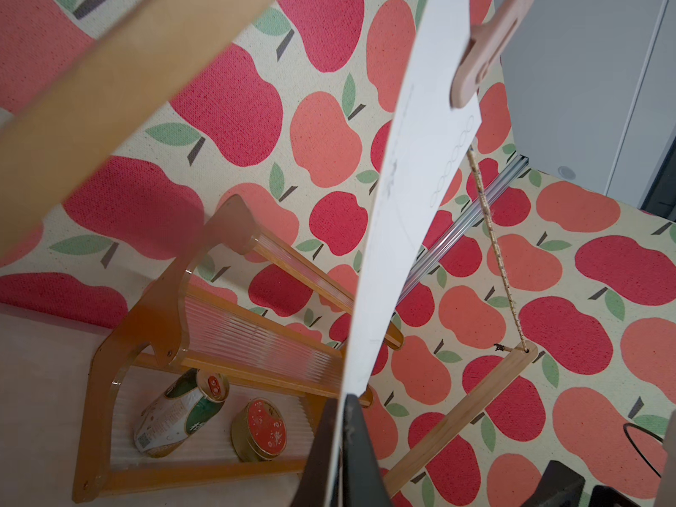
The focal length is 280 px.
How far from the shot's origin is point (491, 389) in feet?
1.441

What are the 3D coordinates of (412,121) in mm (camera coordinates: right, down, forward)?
(20, -34, 78)

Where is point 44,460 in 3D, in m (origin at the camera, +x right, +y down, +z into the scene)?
(-0.302, 0.199, 0.292)

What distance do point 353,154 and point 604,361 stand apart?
0.696 metres

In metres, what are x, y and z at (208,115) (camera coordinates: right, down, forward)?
(-0.190, -0.190, 0.414)

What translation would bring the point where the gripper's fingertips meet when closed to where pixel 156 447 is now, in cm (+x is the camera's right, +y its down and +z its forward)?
(-22.3, 17.4, 25.5)

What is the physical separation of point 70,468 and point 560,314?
3.050ft

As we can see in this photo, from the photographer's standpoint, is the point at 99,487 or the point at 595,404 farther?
the point at 595,404

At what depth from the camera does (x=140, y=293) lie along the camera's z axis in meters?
0.488

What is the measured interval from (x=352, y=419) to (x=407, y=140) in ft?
0.248

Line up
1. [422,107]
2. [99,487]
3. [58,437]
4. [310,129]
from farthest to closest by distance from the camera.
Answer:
1. [310,129]
2. [58,437]
3. [99,487]
4. [422,107]

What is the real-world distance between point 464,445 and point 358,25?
2.863 feet

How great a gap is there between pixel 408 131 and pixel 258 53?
0.432 m

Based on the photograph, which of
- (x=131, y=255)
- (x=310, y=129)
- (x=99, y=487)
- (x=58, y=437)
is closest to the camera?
(x=99, y=487)

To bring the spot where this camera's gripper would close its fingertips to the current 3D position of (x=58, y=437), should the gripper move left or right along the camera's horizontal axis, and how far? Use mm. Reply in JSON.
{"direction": "left", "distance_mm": 309}

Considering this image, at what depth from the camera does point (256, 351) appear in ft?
1.455

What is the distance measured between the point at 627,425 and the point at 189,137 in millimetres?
923

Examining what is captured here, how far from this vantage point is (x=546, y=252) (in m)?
0.778

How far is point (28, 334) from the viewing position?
0.362 metres

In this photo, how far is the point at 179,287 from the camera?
35.5cm

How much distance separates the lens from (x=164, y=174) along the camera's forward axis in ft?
1.375

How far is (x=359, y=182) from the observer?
0.644m

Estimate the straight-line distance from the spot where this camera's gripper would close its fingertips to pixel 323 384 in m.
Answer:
0.487

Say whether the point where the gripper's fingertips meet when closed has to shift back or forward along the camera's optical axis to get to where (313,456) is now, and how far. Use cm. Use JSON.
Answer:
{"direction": "back", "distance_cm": 2.6}

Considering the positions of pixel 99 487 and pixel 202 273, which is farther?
pixel 202 273

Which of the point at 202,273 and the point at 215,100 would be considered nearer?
the point at 215,100

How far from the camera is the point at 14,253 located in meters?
0.367
